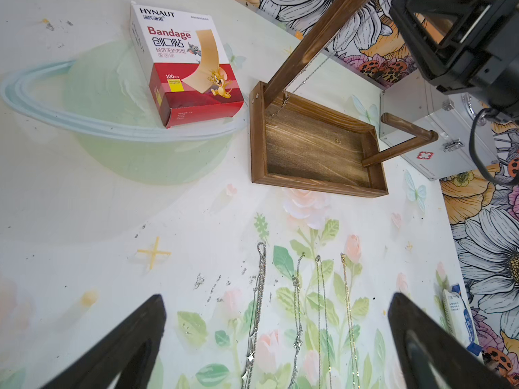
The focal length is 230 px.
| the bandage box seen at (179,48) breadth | 11.1 centimetres. |
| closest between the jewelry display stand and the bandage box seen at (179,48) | The bandage box. |
